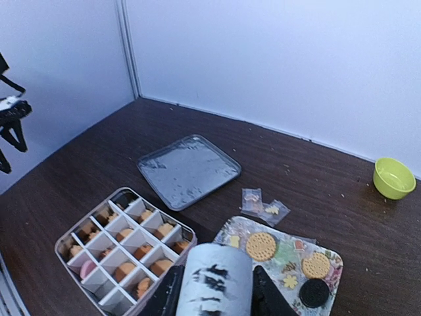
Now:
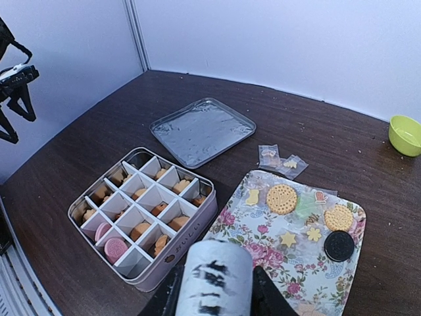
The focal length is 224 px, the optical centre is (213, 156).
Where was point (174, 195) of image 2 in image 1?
[157, 240]
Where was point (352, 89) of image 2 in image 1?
[339, 129]
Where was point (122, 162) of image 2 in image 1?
[108, 201]
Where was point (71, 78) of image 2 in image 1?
[62, 102]
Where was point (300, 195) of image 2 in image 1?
[280, 243]
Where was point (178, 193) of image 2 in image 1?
[161, 237]
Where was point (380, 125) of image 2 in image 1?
[366, 166]
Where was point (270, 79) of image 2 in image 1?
[259, 117]
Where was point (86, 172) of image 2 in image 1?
[73, 203]
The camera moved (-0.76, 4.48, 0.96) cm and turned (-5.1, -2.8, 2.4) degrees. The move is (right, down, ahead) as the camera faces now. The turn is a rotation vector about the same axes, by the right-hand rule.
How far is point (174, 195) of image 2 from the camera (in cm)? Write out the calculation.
In image 1: (157, 240)
Lens distortion: too large to triangulate
Depth by eye: about 31.5 cm
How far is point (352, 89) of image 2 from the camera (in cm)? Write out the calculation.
In image 1: (339, 129)
Lens distortion: too large to triangulate
Depth by eye: about 49.4 cm
